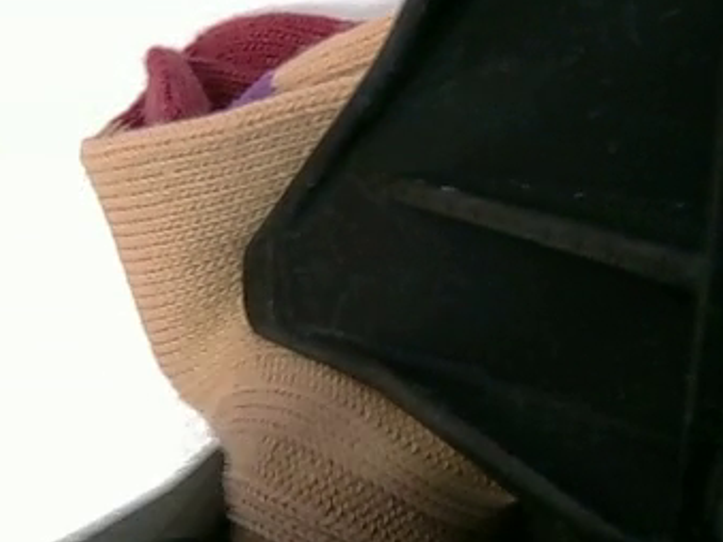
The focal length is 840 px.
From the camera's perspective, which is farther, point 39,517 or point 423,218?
point 39,517

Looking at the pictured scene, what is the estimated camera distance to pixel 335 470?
0.101m

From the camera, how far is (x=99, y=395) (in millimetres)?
158

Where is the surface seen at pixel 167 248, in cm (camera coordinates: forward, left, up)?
(11.7, 2.6, 0.3)

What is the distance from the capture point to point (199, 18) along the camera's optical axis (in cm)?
15.7

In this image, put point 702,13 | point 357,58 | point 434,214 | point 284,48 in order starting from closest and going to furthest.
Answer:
1. point 702,13
2. point 434,214
3. point 357,58
4. point 284,48

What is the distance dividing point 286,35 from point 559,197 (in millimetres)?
88

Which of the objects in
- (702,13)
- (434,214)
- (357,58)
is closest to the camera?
(702,13)

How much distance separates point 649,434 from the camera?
68 millimetres

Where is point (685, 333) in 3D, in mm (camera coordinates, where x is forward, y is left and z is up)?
(65, -26, -5)

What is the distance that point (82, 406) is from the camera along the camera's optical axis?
158mm

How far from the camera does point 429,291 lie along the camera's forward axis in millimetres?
90

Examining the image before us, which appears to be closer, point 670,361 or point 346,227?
point 670,361

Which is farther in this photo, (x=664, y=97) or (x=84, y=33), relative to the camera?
(x=84, y=33)

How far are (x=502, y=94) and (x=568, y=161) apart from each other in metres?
0.010

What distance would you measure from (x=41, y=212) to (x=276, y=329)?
0.069 m

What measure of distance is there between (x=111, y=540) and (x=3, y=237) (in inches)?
3.38

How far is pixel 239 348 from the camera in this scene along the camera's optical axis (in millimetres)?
118

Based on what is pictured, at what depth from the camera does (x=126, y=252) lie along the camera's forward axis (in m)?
0.120

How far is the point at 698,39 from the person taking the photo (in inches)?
2.50

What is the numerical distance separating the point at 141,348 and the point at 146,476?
0.96 inches

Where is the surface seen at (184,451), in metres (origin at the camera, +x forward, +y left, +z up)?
(0.157, 0.033, -0.034)

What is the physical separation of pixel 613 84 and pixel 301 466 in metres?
0.059
